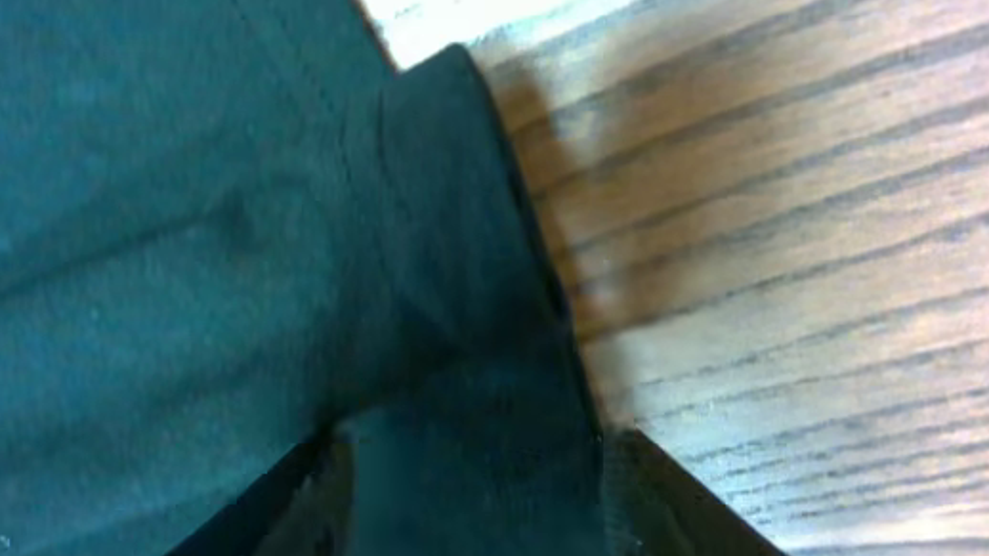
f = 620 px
(1) Is it an upward or downward move in the gripper's image to point at the black fabric seen at (x=207, y=243)?
Solution: Camera frame says up.
(2) Looking at the image, does the black fabric seen at (x=207, y=243) sit to the right of the end effector? Reply YES or NO.
Solution: NO
(3) What's the forward offset of the black fabric seen at (x=207, y=243) from the fingertips along the tool axis, in centimetres?
Solution: Still 3.6 cm.
